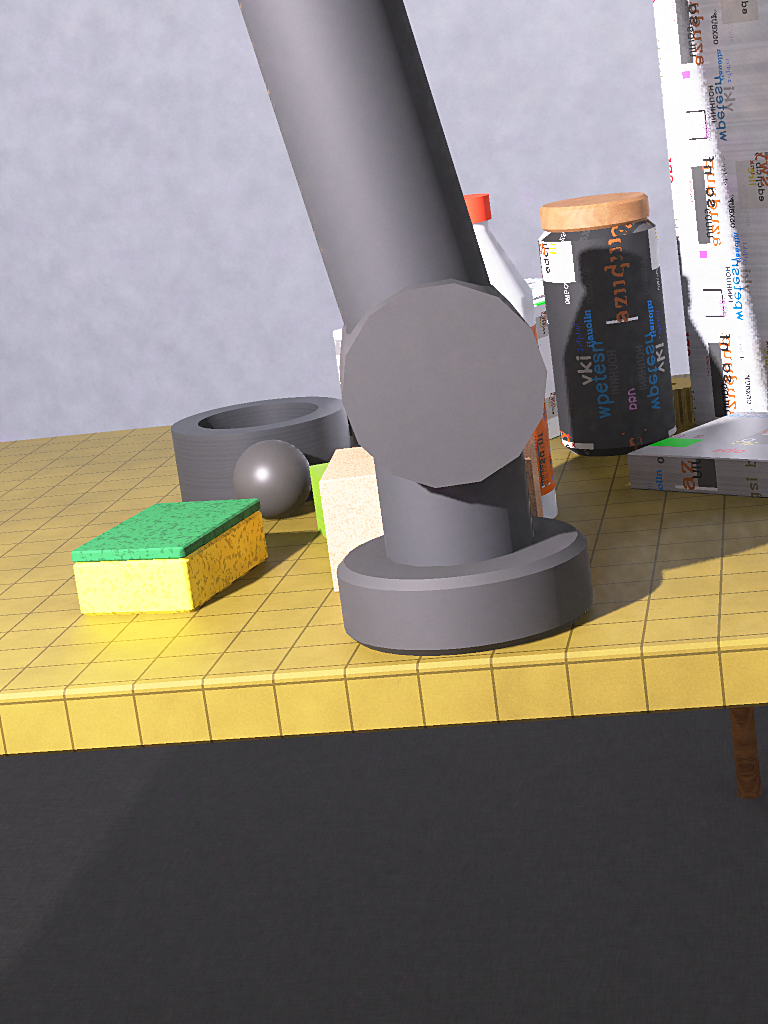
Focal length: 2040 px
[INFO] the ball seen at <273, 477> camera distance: 1.17 m
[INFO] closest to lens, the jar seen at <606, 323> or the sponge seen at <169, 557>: The sponge
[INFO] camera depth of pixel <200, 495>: 1.24 m
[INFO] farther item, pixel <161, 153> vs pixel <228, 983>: Pixel <161, 153>
